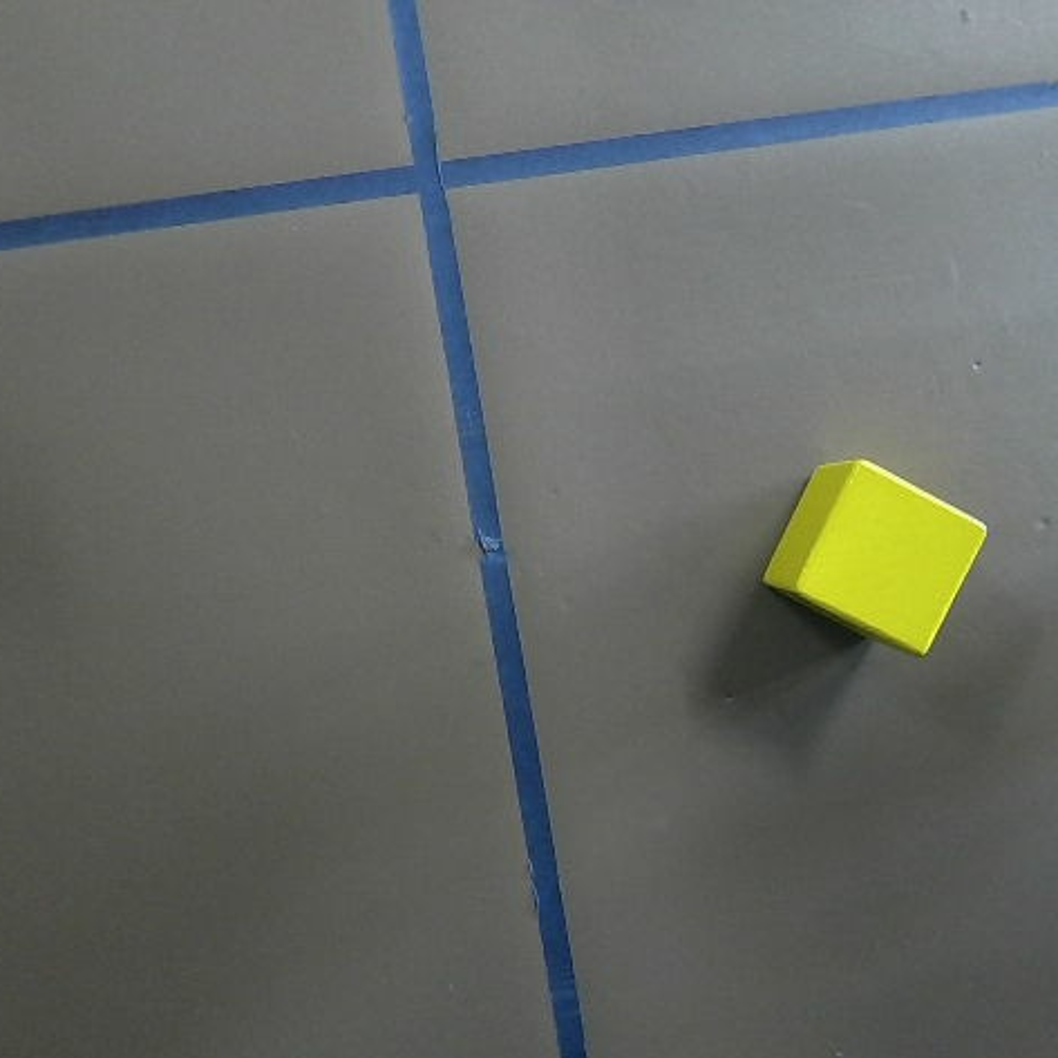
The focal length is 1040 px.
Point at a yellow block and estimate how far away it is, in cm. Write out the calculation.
Pixel: (875, 553)
Opposite edges: (794, 511), (957, 592)
Size in pixels = √((957 - 794)² + (592 - 511)²) = 182 px
Real size ≈ 6.1 cm
Depth = focal length · real size / size in pixels = 1040 · 6.1 / 182 = 34.9 cm
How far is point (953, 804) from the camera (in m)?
0.389
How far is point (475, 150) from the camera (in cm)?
37.2
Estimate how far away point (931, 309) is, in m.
0.386
